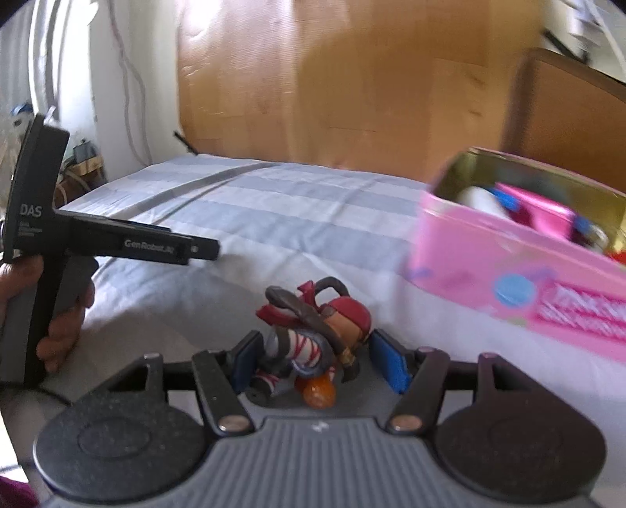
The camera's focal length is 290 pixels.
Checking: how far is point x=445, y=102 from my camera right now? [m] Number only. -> 0.377
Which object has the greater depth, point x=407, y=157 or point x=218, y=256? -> point x=407, y=157
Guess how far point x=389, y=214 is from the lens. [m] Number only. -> 0.319
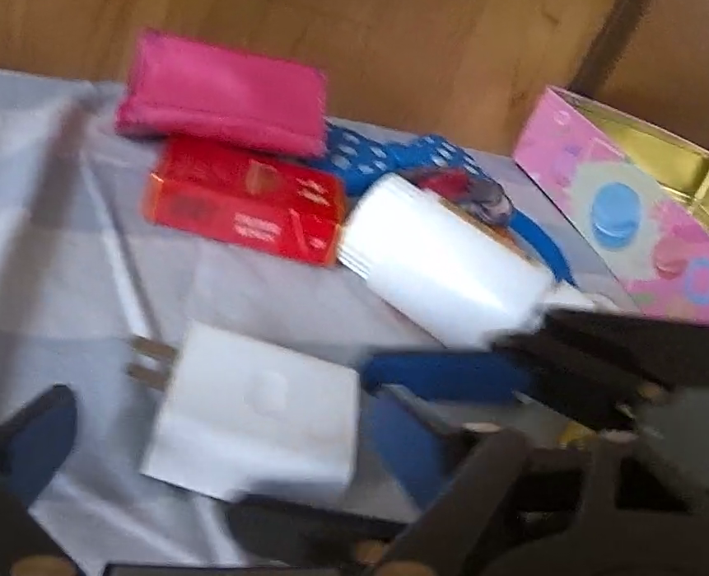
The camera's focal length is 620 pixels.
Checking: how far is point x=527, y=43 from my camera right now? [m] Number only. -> 0.501
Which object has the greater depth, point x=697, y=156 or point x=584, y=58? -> point x=697, y=156
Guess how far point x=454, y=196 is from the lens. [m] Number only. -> 0.311
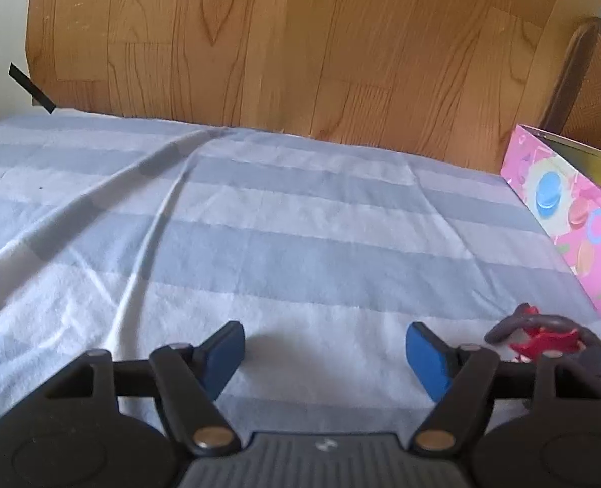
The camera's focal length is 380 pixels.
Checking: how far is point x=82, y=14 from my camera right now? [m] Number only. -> 0.351
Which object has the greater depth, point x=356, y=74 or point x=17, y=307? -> point x=356, y=74
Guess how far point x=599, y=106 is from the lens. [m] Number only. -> 0.379
